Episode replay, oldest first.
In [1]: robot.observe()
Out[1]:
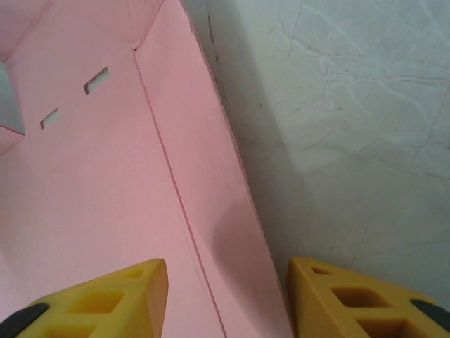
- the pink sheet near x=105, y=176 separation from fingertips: 7.9 centimeters.
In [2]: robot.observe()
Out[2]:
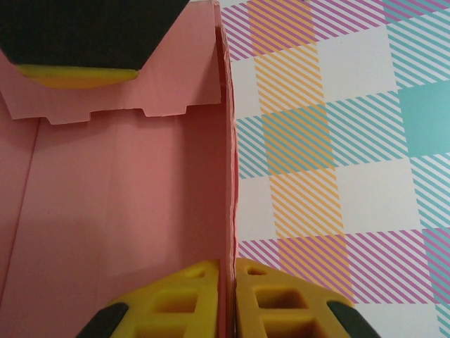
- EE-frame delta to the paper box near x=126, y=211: Left: 4.2 centimeters, then up: 0.4 centimeters, then forward: 3.0 centimeters.
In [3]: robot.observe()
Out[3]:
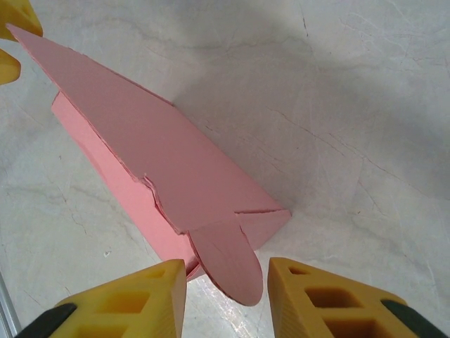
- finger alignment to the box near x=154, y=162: Left: 2.8 centimeters, then up: 2.7 centimeters.
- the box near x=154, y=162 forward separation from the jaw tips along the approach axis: 3.2 centimeters.
